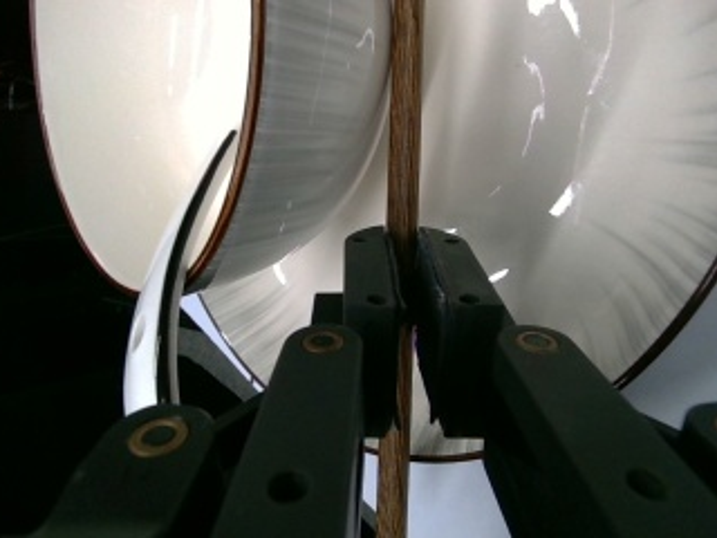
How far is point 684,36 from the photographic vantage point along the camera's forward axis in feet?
0.28

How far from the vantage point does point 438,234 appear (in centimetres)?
9.9

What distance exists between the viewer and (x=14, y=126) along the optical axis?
4.011ft

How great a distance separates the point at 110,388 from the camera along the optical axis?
1128 mm

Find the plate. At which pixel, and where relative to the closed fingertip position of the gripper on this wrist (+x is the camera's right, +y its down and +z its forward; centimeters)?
(657, 169), offset (4.5, -2.1, -1.9)

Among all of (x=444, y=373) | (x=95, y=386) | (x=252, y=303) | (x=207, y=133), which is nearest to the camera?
(x=444, y=373)

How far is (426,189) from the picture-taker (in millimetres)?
136

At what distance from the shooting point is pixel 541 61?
0.11m

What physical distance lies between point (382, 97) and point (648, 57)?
0.175 ft

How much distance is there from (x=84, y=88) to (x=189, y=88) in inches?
1.18

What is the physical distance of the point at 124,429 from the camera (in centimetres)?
5.9

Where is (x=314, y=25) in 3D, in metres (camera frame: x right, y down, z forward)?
(-0.007, -0.039, 0.078)

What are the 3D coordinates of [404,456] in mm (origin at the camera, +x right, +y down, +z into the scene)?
(10, 40, 102)

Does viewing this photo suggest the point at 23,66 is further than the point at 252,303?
Yes

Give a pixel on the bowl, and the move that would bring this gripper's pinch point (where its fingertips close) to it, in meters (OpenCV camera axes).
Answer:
(151,110), offset (-0.077, -0.052, 0.042)

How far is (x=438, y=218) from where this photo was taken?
0.14 m

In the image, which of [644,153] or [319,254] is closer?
[644,153]

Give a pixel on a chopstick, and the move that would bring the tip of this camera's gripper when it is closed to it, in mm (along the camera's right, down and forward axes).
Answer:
(404, 135), offset (-4, -28, -18)

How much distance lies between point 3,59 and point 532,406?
1.82 meters

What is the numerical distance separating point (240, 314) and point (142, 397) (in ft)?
0.31
